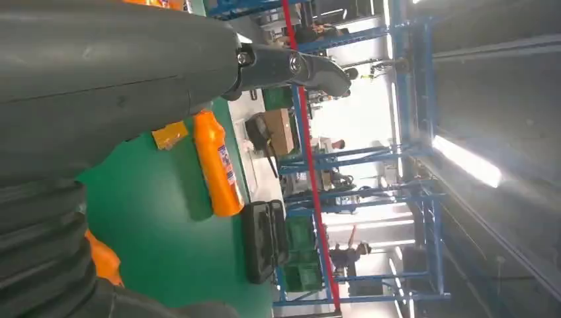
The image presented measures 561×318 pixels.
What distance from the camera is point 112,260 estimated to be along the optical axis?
0.32 meters
